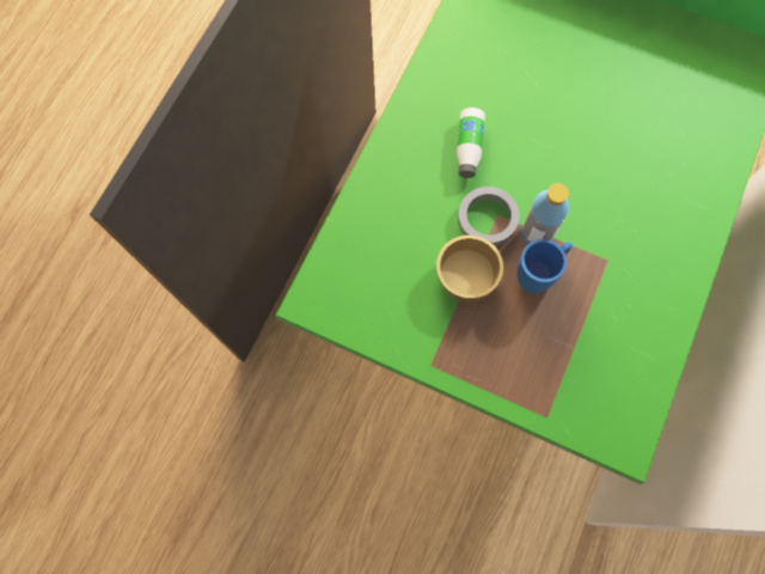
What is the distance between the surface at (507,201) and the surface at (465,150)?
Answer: 0.11 m
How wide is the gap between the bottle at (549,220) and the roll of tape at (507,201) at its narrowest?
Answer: 0.01 m
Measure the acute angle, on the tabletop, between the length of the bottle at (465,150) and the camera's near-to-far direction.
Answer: 10 degrees
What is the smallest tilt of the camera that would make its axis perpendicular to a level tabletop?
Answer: 18 degrees
